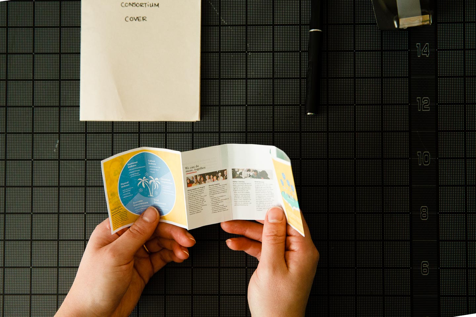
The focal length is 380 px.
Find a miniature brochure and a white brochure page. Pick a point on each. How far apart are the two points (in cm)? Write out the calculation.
Miniature brochure: at (199, 185), depth ≈ 33.5 cm
White brochure page: at (206, 186), depth ≈ 33.6 cm
Difference in the image plane ≈ 0.6 cm
Depth difference = 33.6 - 33.5 = 0.1 cm
Total distance = √(difference in the image plane² + depth difference²) = √(0.6² + 0.1²) = 0.6 cm
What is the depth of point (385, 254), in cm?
35.8
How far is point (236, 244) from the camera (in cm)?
34.5
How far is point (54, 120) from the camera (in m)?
0.365
